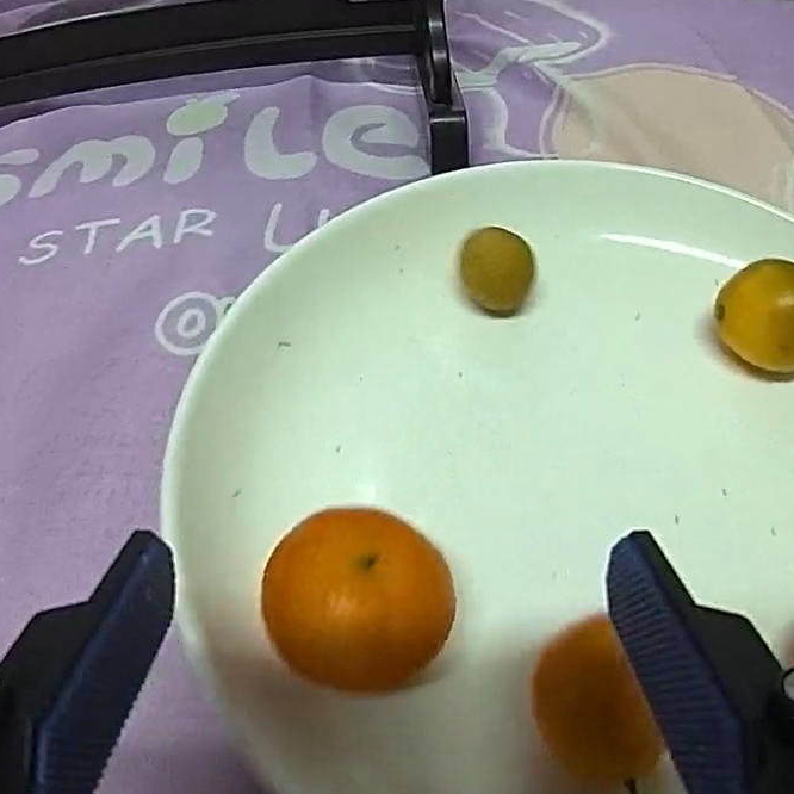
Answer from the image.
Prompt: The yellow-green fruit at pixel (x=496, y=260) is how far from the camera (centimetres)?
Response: Somewhere near 24.2 cm.

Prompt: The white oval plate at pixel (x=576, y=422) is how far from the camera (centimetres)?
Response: Somewhere near 22.2 cm.

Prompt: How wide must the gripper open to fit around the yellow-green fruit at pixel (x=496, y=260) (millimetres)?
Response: About 25 mm.

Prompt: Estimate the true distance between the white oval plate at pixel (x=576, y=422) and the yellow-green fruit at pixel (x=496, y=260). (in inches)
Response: Estimated: 2.4 in.

